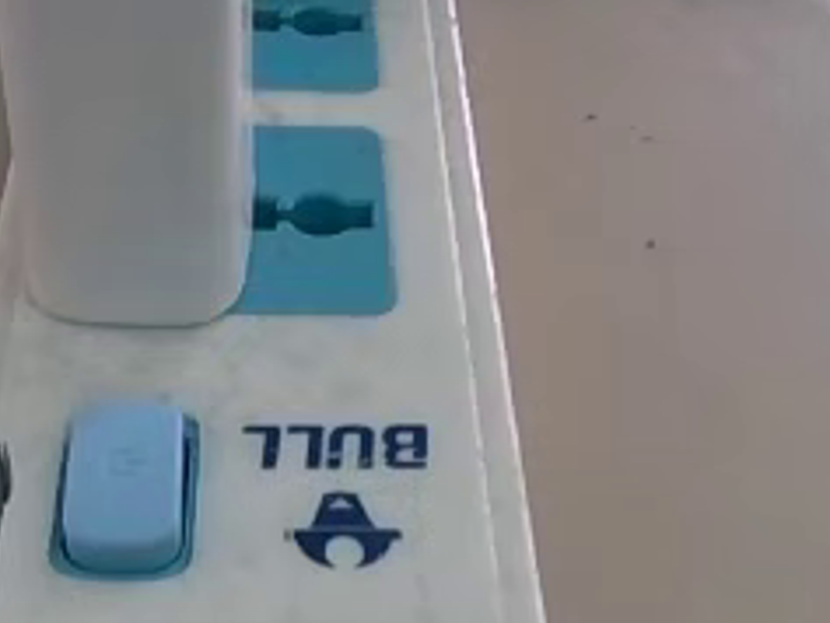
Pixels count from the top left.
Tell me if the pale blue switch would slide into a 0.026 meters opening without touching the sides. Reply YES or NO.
YES
